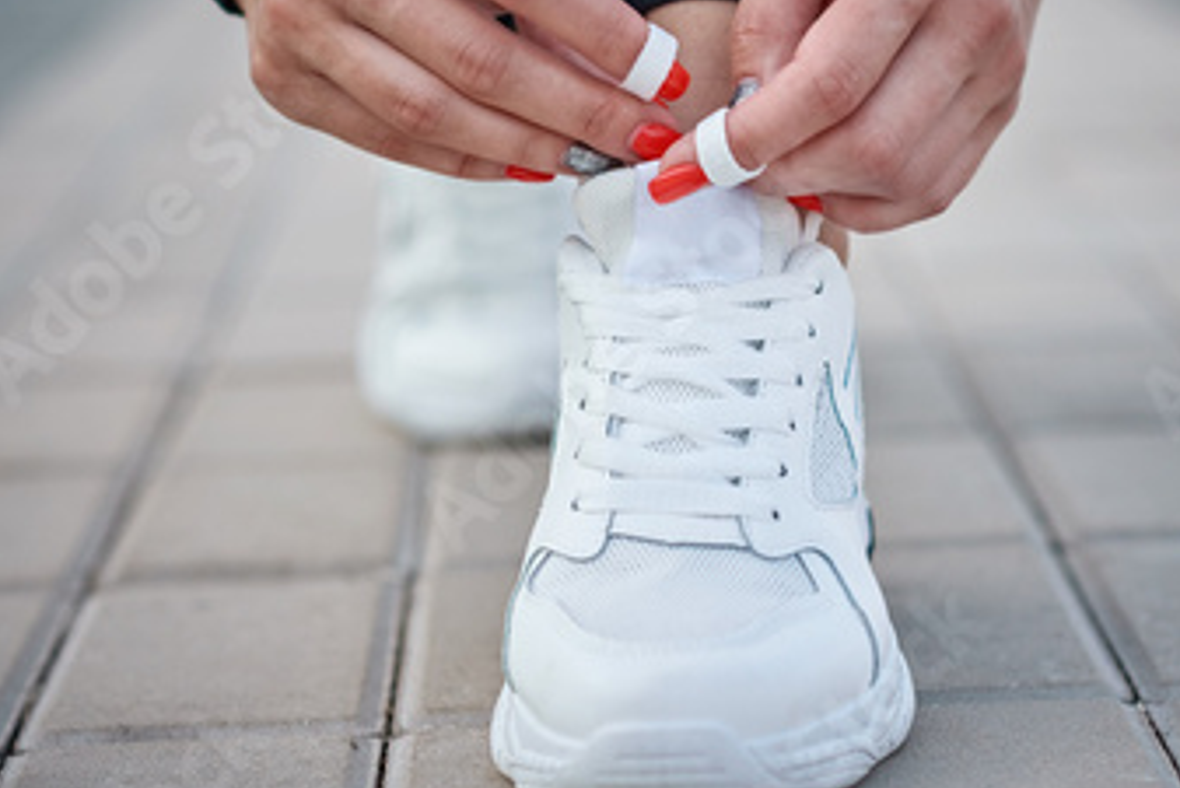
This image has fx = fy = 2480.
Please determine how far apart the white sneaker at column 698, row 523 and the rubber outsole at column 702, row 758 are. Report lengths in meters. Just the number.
0.064
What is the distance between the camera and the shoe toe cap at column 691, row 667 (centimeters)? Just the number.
62.2
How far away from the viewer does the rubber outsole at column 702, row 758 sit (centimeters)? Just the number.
61.7
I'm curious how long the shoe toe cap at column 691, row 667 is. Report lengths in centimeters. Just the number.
9.3
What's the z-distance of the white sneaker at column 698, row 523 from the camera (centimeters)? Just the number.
64.8
